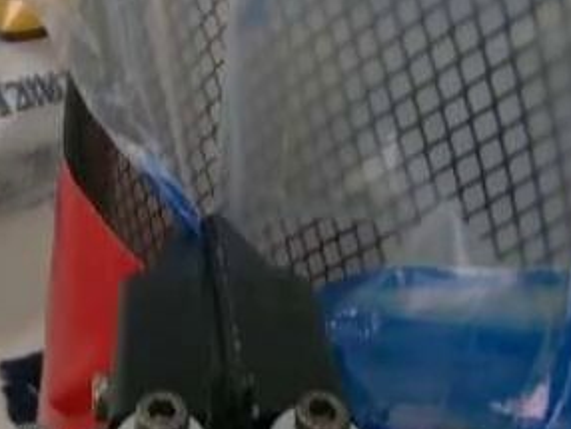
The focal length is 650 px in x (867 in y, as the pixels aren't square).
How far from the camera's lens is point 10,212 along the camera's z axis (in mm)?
388

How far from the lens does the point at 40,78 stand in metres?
0.392

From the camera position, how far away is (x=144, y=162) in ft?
0.490

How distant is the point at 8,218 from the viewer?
388 millimetres
